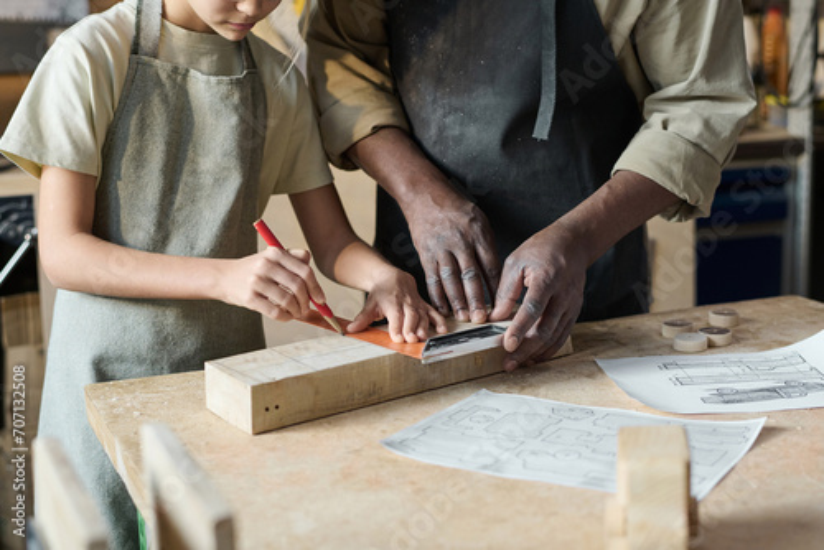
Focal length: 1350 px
**Question:** From this photo, how wide is the wooden block at pixel (328, 379)?
A. 0.05 m
B. 0.08 m
**Answer:** B. 0.08 m

**Question:** Give me the range from the camera to the red pencil at pixel (279, 246).
A. 0.51 m
B. 0.89 m
C. 1.55 m
D. 0.29 m
**Answer:** C. 1.55 m

**Question:** how long is the red pencil at pixel (279, 246) actually, not in the image
A. 0.09 m
B. 0.30 m
C. 0.17 m
D. 0.56 m
**Answer:** C. 0.17 m

**Question:** Please estimate the real-world length of the wooden block at pixel (328, 379), taking its longest visible dimension.
A. 2.95 m
B. 0.39 m
C. 1.50 m
D. 0.77 m
**Answer:** B. 0.39 m

**Question:** Let me check the distance from the blueprint paper at pixel (559, 440) to the wooden block at pixel (328, 379).
A. 0.38 m
B. 0.26 m
C. 0.56 m
D. 0.17 m
**Answer:** B. 0.26 m

